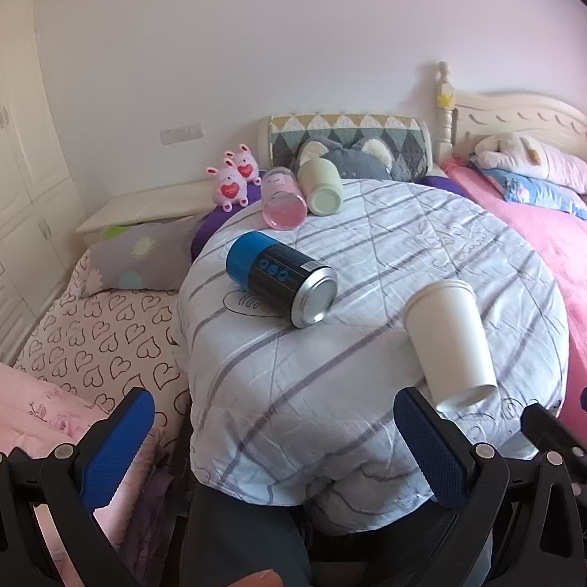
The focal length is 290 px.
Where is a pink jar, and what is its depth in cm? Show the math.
Position in the image: (284, 208)
Endpoints: (262, 207), (300, 191)
Span in the image = sqrt((300 - 262)**2 + (207 - 191)**2) = 41 px
Physical span ~ 6.2 cm
Depth = focal length * physical span / span in the image = 290 * 6.2 / 41 = 43.9 cm
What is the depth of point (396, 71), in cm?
88.4
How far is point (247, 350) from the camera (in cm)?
27.5
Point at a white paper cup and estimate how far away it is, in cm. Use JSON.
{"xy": [441, 316], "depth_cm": 20.0}
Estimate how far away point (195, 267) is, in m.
0.400
